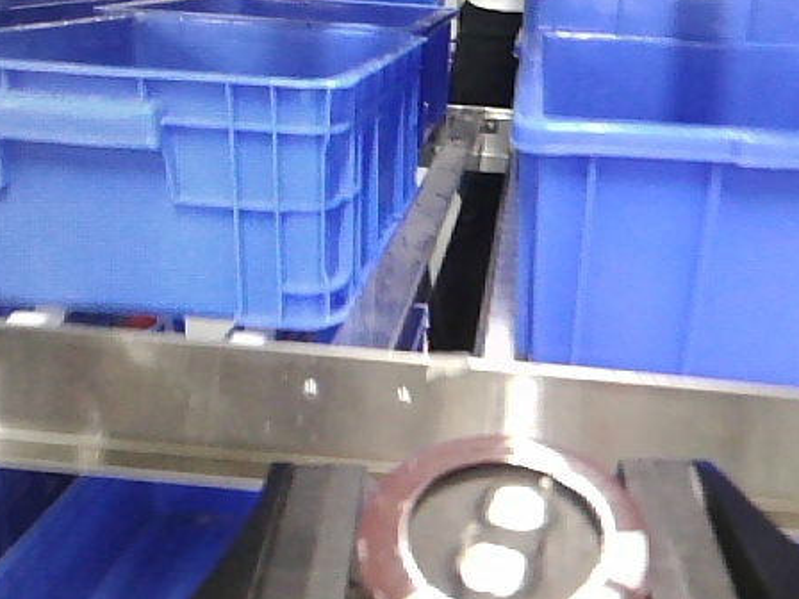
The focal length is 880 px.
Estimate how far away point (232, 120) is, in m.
0.505
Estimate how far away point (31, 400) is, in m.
0.529
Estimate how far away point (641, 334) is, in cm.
51.2
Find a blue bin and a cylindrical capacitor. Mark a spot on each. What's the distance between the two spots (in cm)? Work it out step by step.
Blue bin: at (140, 163), depth ≈ 52.3 cm
Cylindrical capacitor: at (503, 551), depth ≈ 8.8 cm
Difference across the image ≈ 23.2 cm
Depth difference = 52.3 − 8.8 = 43.5 cm
Distance = √(difference across the image² + depth difference²) = √(23.2² + 43.5²) = 49.3 cm
